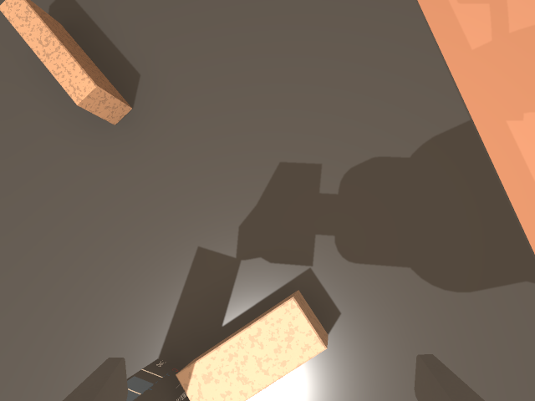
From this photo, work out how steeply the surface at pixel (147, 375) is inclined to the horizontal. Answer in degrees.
90
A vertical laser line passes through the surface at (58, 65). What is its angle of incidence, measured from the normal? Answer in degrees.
0
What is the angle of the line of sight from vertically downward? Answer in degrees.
12
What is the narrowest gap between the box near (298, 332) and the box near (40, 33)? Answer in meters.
0.161
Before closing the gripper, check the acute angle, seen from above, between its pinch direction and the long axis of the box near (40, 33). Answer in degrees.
49
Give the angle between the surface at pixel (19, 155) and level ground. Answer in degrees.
0
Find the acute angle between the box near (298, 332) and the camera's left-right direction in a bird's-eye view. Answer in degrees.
34
